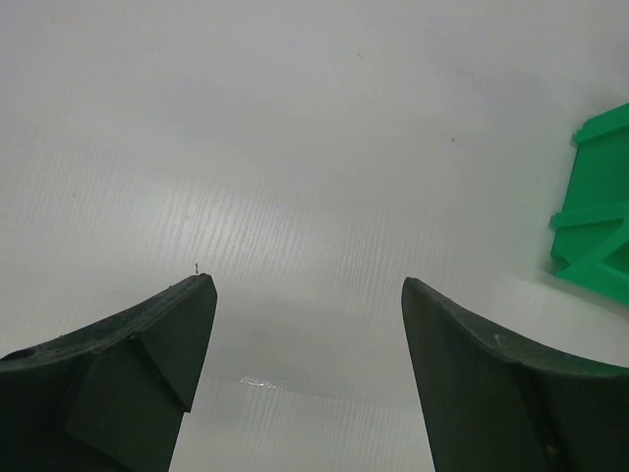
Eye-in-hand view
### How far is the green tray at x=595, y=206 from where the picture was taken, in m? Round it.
0.32 m

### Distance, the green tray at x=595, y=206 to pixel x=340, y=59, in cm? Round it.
25 cm

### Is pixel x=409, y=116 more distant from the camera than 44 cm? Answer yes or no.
no

